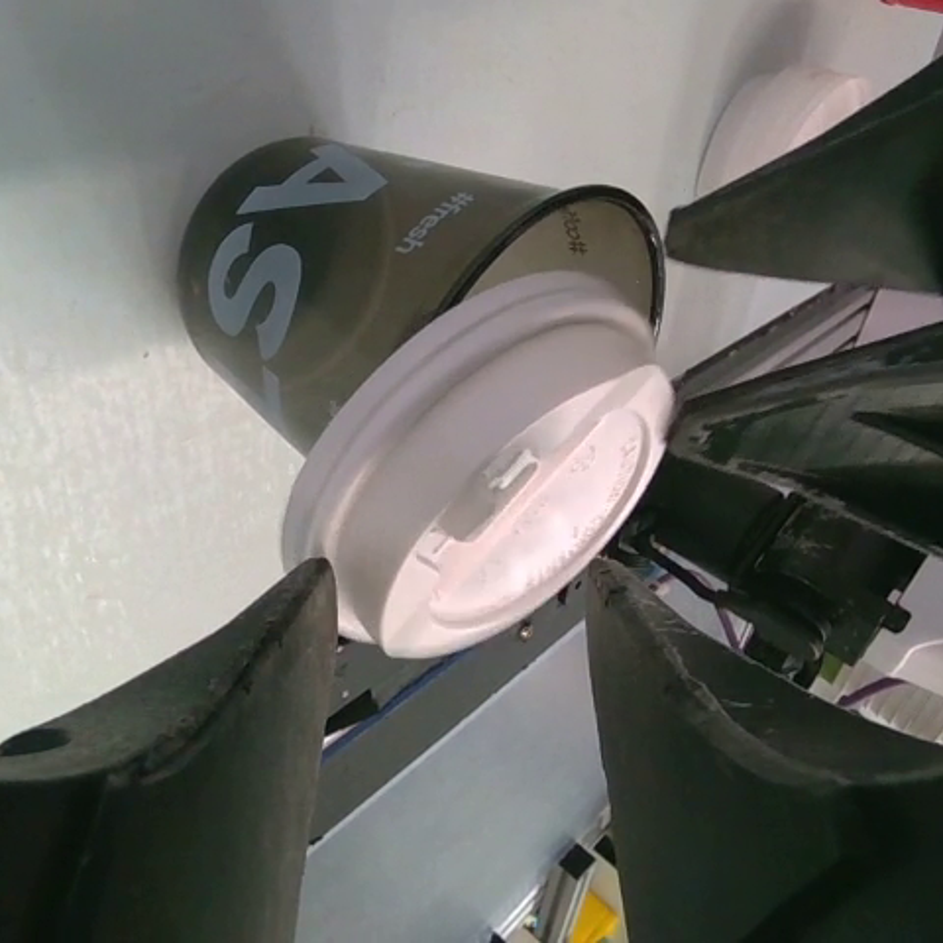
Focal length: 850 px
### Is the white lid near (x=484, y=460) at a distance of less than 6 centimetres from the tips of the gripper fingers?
Yes.

